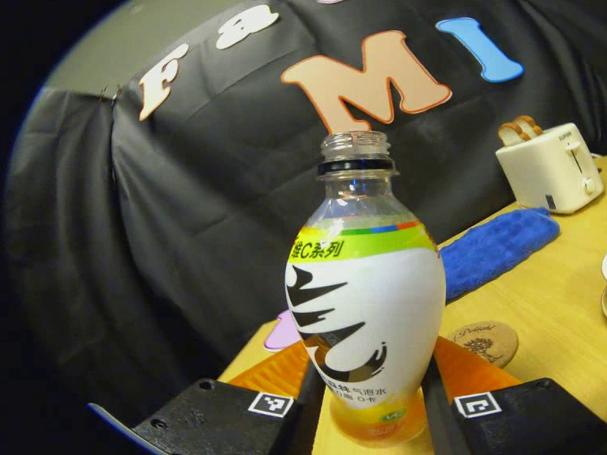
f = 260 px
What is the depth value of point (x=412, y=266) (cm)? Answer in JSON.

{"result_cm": 7.2}

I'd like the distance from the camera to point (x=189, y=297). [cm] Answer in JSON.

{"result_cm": 78.6}

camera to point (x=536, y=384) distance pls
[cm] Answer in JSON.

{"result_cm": 4.1}

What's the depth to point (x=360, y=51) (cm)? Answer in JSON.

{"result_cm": 53.9}

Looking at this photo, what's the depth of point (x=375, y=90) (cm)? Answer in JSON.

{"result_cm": 55.8}

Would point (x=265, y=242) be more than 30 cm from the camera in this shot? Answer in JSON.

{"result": true}

